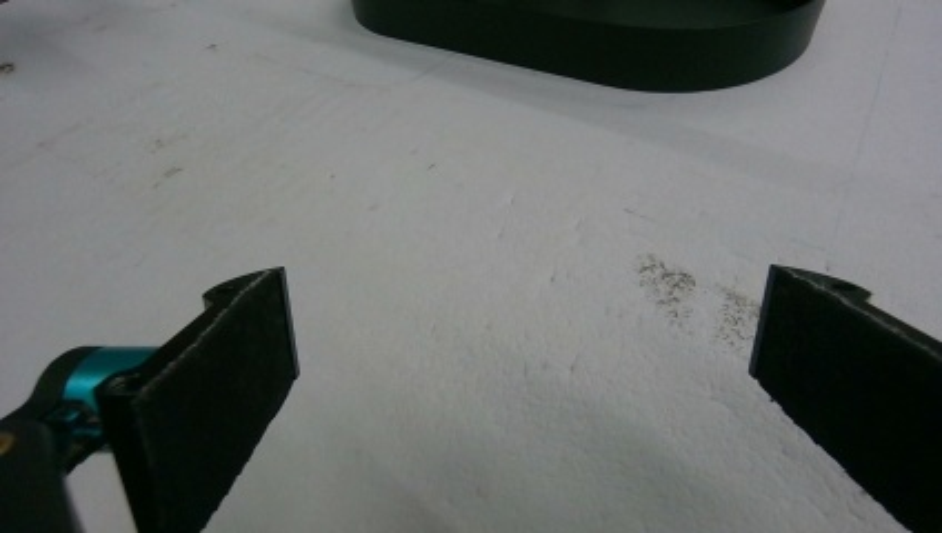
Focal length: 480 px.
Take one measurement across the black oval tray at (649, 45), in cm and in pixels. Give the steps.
Physical size ≈ 19.1 cm
Edge pixels: (434, 45), (807, 45)
Apparent size = 807 − 434 = 373 px
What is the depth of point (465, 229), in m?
0.181
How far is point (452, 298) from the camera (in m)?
0.160
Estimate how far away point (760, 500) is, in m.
0.111
